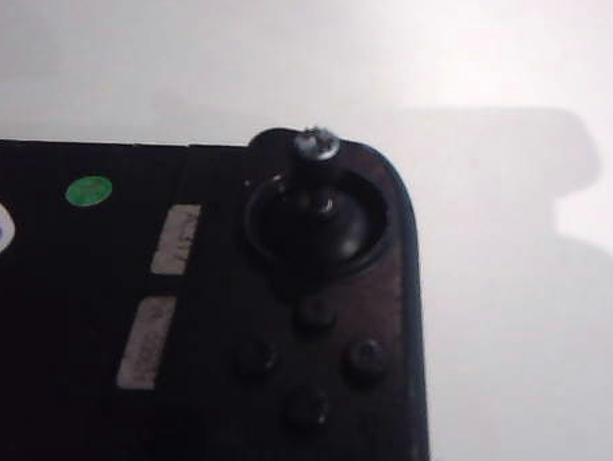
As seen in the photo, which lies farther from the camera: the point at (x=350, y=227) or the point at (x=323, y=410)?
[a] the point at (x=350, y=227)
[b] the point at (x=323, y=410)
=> [a] the point at (x=350, y=227)
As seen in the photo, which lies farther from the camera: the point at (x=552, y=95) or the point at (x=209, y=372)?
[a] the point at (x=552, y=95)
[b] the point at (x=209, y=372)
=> [a] the point at (x=552, y=95)
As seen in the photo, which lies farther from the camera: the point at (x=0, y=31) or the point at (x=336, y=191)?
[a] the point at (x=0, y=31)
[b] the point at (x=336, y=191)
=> [a] the point at (x=0, y=31)
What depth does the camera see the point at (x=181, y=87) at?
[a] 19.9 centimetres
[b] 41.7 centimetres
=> [a] 19.9 centimetres
